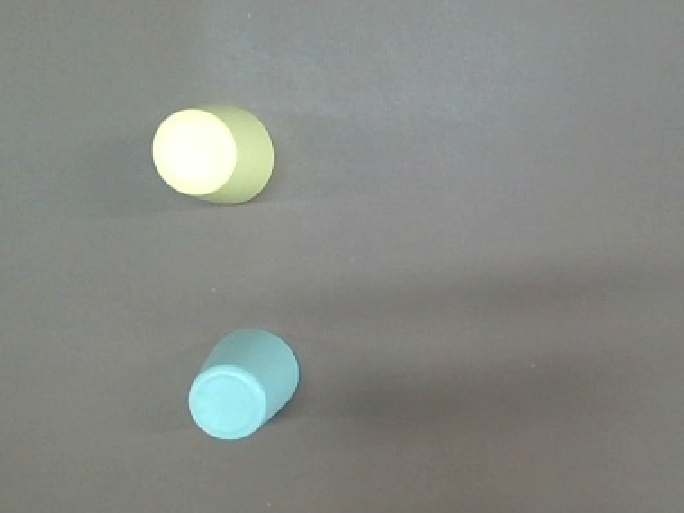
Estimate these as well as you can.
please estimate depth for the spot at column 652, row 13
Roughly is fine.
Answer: 0.52 meters.
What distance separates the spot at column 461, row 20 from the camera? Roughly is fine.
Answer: 0.54 meters.
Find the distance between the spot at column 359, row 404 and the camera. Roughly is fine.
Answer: 0.58 meters.
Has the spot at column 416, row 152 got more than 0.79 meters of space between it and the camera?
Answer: Nope.
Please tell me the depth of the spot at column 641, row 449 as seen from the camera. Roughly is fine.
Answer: 0.56 meters.
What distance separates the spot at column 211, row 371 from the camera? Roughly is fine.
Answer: 0.50 meters.
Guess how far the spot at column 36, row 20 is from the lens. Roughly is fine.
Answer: 0.57 meters.
